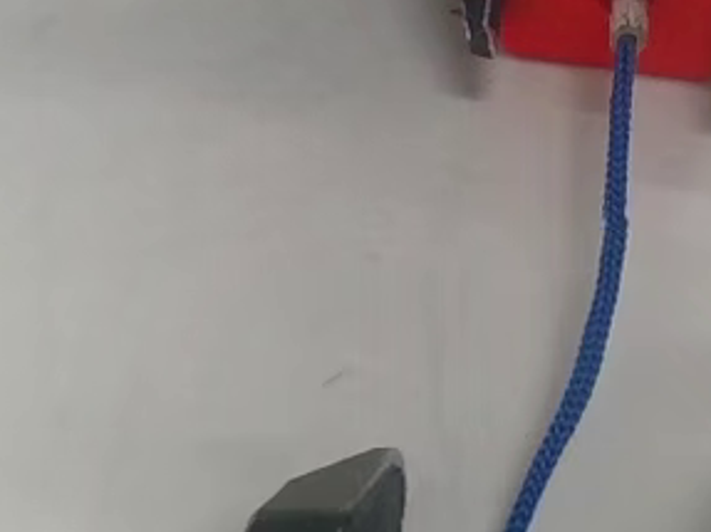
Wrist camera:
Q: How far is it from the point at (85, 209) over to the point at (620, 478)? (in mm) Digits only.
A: 73
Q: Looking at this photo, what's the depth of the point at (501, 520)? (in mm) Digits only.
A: 99
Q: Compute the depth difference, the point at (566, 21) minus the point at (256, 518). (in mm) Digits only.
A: 49
